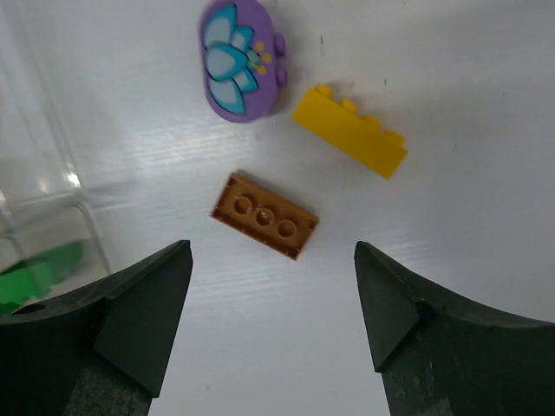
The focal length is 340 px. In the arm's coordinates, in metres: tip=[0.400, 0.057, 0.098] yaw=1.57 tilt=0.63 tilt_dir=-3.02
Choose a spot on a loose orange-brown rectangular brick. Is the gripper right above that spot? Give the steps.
Loose orange-brown rectangular brick: at (264, 214)
Going straight down, the gripper lands at: (287, 208)
Offset right in the picture ≈ -0.015 m
Offset up in the picture ≈ -0.004 m
Picture right, in the arm's axes = (cos(yaw), sin(yaw)) = (cos(1.57), sin(1.57)) = (0.001, 1.000)
Picture up, in the arm's axes = (-sin(yaw), cos(yaw)) = (-1.000, 0.001)
Move = offset right · picture right + offset up · picture up = -0.015 · (0.001, 1.000) + (-0.004) · (-1.000, 0.001) = (0.004, -0.015) m
New position = tip + move = (0.400, 0.057) + (0.004, -0.015) = (0.404, 0.042) m
Distance to move = √(0.004² + (-0.015)²) = 0.016 m
Lined up (within 0.02 m)? 0.016 < 0.02, so yes
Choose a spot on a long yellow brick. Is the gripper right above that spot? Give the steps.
Long yellow brick: at (349, 141)
Going straight down, the gripper lands at: (287, 208)
Offset right in the picture ≈ 0.036 m
Offset up in the picture ≈ 0.044 m
Picture right, in the arm's axes = (cos(yaw), sin(yaw)) = (cos(1.57), sin(1.57)) = (0.001, 1.000)
Picture up, in the arm's axes = (-sin(yaw), cos(yaw)) = (-1.000, 0.001)
Move = offset right · picture right + offset up · picture up = 0.036 · (0.001, 1.000) + 0.044 · (-1.000, 0.001) = (-0.044, 0.036) m
New position = tip + move = (0.400, 0.057) + (-0.044, 0.036) = (0.356, 0.093) m
Distance to move = √((-0.044)² + 0.036²) = 0.057 m
Lined up (within 0.02 m)? 0.057 ≥ 0.02, so no
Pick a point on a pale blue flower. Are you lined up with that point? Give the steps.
Pale blue flower: at (241, 59)
Going straight down, the gripper lands at: (287, 208)
Offset right in the picture ≈ -0.021 m
Offset up in the picture ≈ 0.086 m
Picture right, in the arm's axes = (cos(yaw), sin(yaw)) = (cos(1.57), sin(1.57)) = (0.001, 1.000)
Picture up, in the arm's axes = (-sin(yaw), cos(yaw)) = (-1.000, 0.001)
Move = offset right · picture right + offset up · picture up = -0.021 · (0.001, 1.000) + 0.086 · (-1.000, 0.001) = (-0.086, -0.021) m
New position = tip + move = (0.400, 0.057) + (-0.086, -0.021) = (0.314, 0.036) m
Distance to move = √((-0.086)² + (-0.021)²) = 0.089 m
Lined up (within 0.02 m)? 0.089 ≥ 0.02, so no
